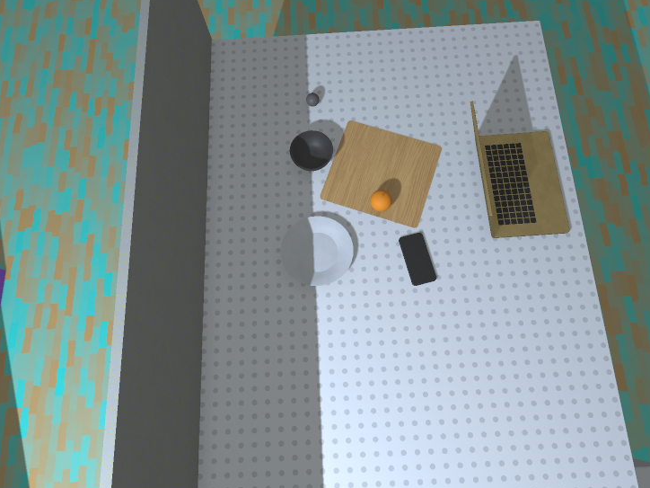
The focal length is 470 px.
Query: Find the distance between the plate located at (317, 251) and the camera.
(A) 0.89 meters (B) 1.39 meters
Result: (B) 1.39 meters
Query: Please verify whether the lens is less than 3 meters from the phone located at (417, 259).
(A) Yes (B) No
Result: (A) Yes
Query: Distance between the spot at (42, 199) and the plate located at (317, 251) please
(A) 1.52 meters (B) 3.34 meters
Result: (A) 1.52 meters
Query: What depth does the camera see the bowl located at (311, 150) at?
(A) 5.53 meters (B) 0.78 meters (C) 2.87 meters (D) 1.49 meters
Result: (D) 1.49 meters
Query: What's the 3D distance the laptop located at (520, 183) to the phone located at (417, 259)?
(A) 0.19 meters (B) 0.09 meters (C) 0.40 meters (D) 0.82 meters
Result: (C) 0.40 meters
Query: Which one is farther, camera-wise: the spot at (582, 197) or the spot at (531, 169)?
(A) the spot at (531, 169) (B) the spot at (582, 197)
Result: (B) the spot at (582, 197)
